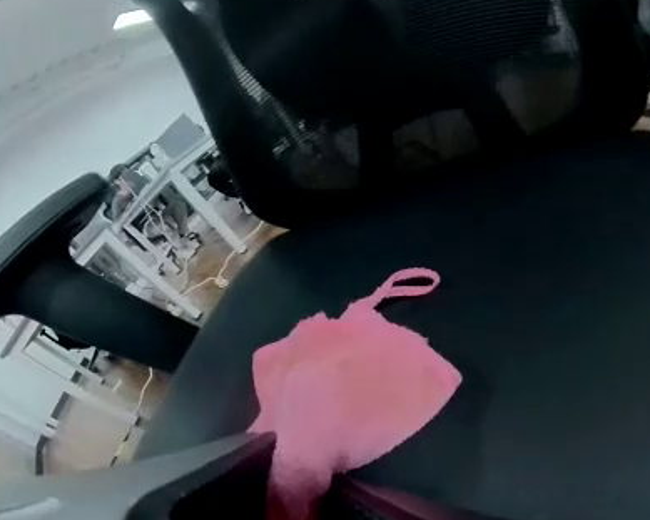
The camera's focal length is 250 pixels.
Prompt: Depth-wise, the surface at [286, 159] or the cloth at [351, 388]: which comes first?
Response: cloth at [351, 388]

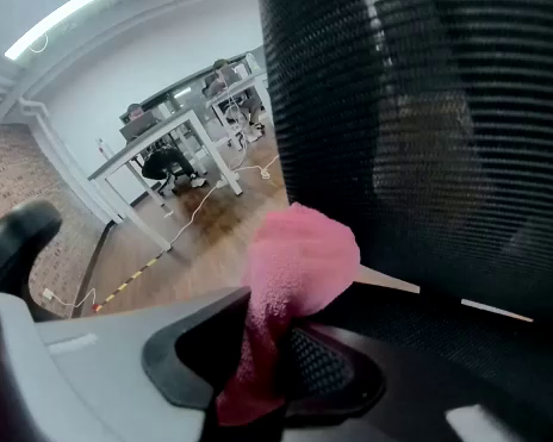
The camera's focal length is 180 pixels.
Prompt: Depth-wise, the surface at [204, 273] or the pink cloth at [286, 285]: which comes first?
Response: pink cloth at [286, 285]

